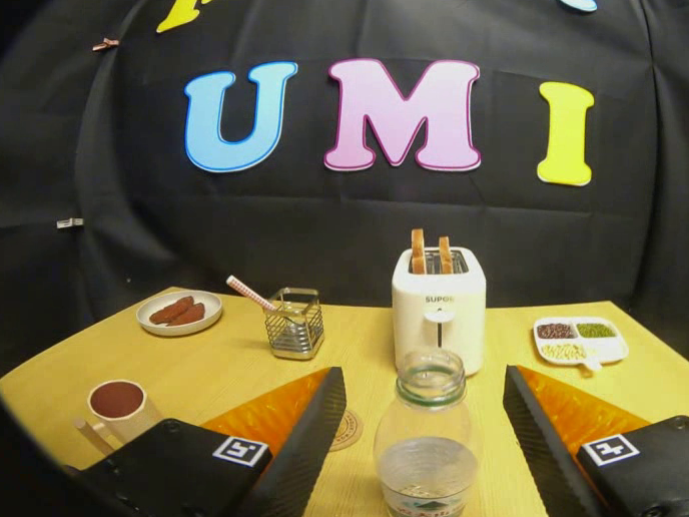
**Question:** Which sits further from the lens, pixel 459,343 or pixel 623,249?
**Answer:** pixel 623,249

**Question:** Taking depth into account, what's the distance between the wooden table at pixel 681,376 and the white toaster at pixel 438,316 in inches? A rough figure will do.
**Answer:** 15 inches

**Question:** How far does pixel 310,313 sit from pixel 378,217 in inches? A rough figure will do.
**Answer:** 12 inches

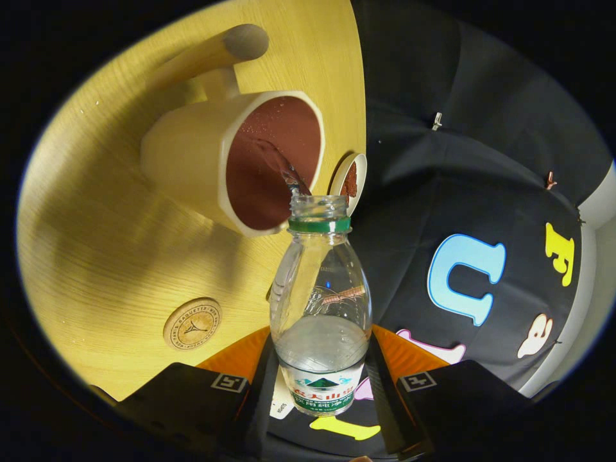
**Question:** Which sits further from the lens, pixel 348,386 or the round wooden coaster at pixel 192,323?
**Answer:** the round wooden coaster at pixel 192,323

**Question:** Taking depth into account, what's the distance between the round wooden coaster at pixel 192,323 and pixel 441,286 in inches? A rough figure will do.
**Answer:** 25 inches

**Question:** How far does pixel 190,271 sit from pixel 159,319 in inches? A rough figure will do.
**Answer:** 3 inches

